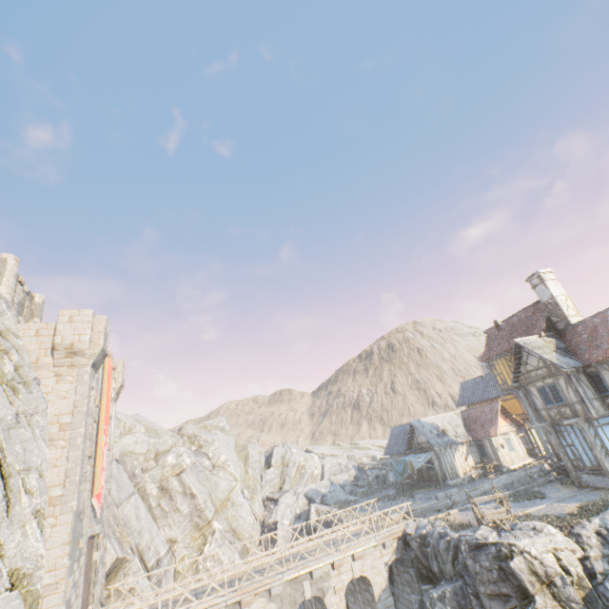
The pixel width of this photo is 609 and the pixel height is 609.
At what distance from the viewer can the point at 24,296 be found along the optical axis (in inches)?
820

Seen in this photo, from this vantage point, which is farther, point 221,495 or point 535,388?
point 221,495

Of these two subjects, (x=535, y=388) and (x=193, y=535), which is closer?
(x=535, y=388)

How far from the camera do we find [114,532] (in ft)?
72.7

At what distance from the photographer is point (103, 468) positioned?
57.1 feet

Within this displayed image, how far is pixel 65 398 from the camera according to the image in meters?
14.8

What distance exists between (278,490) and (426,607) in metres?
22.6

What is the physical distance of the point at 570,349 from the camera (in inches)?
848

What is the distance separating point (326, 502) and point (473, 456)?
54.1 feet

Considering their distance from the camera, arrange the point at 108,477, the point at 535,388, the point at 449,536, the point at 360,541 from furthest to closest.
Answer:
the point at 535,388 > the point at 108,477 > the point at 360,541 > the point at 449,536

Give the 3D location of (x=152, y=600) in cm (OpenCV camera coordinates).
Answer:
(-833, 1626, 1670)

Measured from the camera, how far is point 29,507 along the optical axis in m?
7.98

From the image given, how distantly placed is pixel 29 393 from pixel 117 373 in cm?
1401

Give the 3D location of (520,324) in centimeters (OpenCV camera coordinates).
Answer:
(1870, 178, 2642)

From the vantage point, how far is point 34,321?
2156 cm

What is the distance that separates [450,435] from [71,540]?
3281cm

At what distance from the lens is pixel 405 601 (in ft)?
64.1

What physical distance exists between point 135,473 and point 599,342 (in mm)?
38585

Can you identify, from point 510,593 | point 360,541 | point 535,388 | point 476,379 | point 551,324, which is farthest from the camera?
point 476,379

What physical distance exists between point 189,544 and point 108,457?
14.0 meters

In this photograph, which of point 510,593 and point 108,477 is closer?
point 510,593

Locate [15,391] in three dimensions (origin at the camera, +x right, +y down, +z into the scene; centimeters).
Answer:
(-896, 270, 945)

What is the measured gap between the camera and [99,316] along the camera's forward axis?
17.1 m
